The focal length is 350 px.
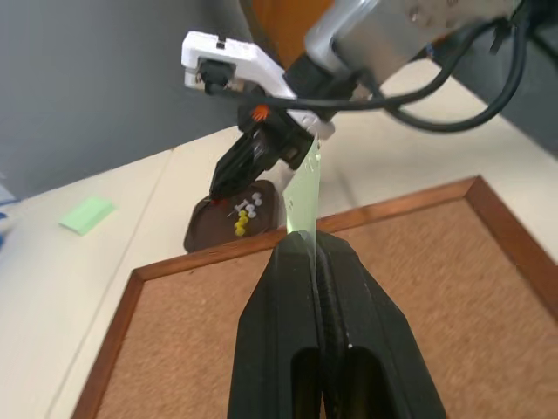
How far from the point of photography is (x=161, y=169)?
498mm

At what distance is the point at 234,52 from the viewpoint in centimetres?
21.8

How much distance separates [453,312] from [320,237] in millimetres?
134

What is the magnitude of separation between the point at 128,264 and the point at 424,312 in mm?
281

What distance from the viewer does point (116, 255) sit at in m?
0.37

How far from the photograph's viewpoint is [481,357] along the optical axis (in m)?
0.16

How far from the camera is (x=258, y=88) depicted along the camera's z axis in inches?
9.18

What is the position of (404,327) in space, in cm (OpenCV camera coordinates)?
(2.4, 2.2, 6.4)

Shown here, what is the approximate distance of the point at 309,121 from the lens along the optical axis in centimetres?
24.5

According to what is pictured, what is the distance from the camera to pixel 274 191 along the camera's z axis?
33.0 cm

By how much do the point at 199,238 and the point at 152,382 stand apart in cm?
13.2

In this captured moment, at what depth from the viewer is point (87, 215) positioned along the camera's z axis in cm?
45.1

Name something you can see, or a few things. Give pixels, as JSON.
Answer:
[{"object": "green note", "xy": [302, 197]}]

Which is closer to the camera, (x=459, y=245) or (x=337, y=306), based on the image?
(x=337, y=306)

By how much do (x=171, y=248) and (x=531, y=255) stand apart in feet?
0.95

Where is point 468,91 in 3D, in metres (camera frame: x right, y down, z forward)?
(0.197, -0.125, 0.352)

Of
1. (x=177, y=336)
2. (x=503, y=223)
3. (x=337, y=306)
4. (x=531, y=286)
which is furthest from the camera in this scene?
(x=177, y=336)

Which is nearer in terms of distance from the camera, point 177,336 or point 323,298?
point 323,298
